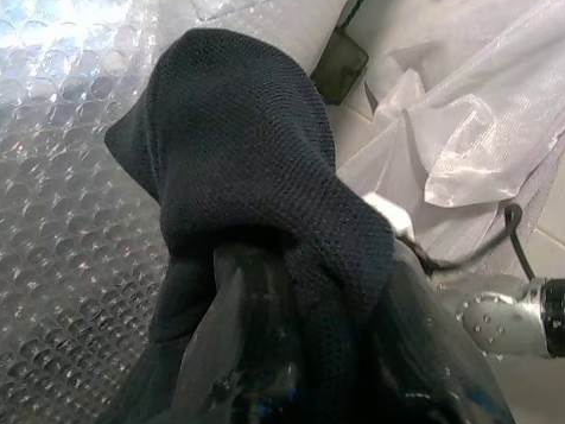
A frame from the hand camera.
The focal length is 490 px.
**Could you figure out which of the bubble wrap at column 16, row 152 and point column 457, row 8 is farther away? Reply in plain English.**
Of the bubble wrap at column 16, row 152 and point column 457, row 8, the more distant from the viewpoint is point column 457, row 8.

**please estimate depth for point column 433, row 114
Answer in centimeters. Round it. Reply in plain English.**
Point column 433, row 114 has a depth from the camera of 45 cm.

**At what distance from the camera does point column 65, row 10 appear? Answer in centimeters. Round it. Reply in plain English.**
Along the camera's viewing axis, point column 65, row 10 is 15 cm out.

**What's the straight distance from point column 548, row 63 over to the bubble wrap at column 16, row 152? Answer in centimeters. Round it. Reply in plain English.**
The estimated distance from the bubble wrap at column 16, row 152 to point column 548, row 63 is 42 cm.

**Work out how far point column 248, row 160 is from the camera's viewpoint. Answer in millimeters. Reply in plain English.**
Point column 248, row 160 appears at a camera distance of 83 mm.

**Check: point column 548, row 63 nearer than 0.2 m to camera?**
nope

